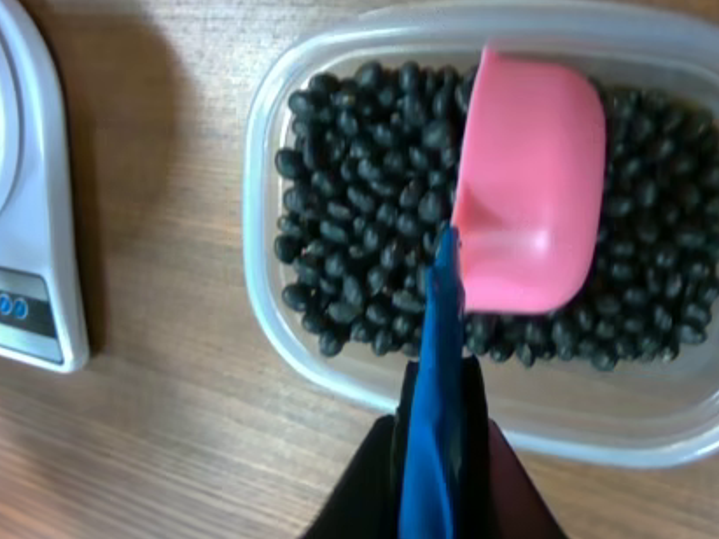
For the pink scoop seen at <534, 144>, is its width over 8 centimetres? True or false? False.
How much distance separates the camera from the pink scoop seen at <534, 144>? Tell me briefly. 14.3 centimetres or so.
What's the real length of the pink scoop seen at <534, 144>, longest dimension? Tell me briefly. Looks like 6.7 centimetres.
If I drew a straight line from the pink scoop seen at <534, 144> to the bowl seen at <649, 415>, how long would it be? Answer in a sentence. I'd say 8.2 centimetres.
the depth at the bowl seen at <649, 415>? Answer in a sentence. I'd say 15.7 centimetres.
